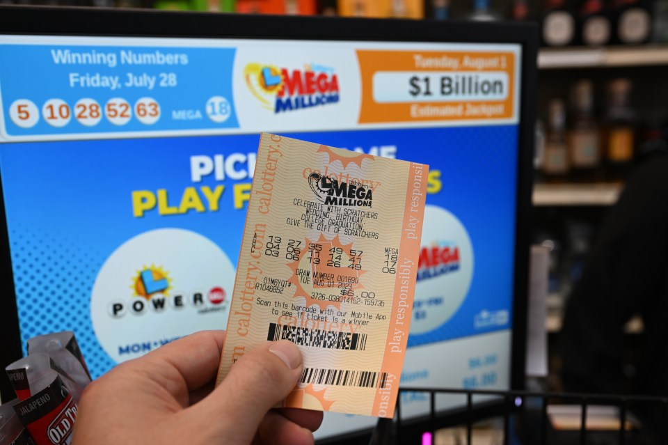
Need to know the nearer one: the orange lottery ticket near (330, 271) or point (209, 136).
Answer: The orange lottery ticket near (330, 271)
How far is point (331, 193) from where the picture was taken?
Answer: 36.4 centimetres
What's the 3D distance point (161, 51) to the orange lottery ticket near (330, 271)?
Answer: 16.4 centimetres
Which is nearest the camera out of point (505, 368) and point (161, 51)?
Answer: Point (161, 51)
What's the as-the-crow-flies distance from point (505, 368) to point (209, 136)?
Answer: 26.4 centimetres
